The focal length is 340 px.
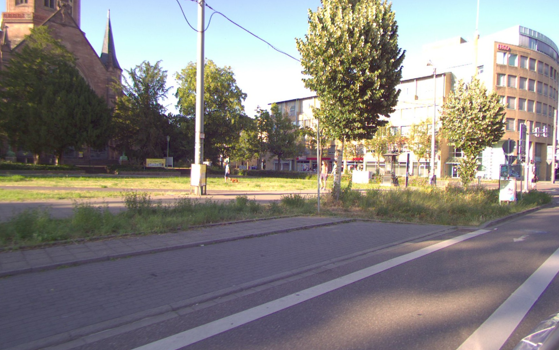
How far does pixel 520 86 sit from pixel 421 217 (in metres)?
62.3

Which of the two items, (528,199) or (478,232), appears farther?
(528,199)

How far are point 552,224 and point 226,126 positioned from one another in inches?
1480

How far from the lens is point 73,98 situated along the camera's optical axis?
33446 mm

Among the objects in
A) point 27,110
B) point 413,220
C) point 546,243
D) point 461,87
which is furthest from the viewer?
point 27,110

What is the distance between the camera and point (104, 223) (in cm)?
695

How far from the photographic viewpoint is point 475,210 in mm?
11547

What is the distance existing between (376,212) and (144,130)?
3685cm

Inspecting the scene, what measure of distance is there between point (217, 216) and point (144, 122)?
37.3m

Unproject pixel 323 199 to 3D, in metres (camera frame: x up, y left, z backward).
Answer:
(-0.86, -1.57, -12.26)

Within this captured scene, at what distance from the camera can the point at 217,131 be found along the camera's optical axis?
46.9 meters

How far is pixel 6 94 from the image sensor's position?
3500 cm

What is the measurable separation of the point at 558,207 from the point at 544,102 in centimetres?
6069

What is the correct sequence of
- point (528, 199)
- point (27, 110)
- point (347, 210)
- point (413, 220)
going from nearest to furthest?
point (413, 220)
point (347, 210)
point (528, 199)
point (27, 110)

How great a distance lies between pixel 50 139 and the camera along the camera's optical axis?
106ft

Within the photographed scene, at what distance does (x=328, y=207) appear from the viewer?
11.6 meters

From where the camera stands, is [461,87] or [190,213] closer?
[190,213]

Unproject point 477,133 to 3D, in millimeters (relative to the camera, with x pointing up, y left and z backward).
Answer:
(2410, -11837, -20915)

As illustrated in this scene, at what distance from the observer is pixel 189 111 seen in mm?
39311

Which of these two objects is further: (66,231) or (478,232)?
(478,232)

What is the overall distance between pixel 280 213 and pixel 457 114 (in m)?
16.7

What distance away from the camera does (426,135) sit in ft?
210

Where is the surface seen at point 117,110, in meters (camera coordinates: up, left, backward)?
(8.59, 22.60, -45.67)
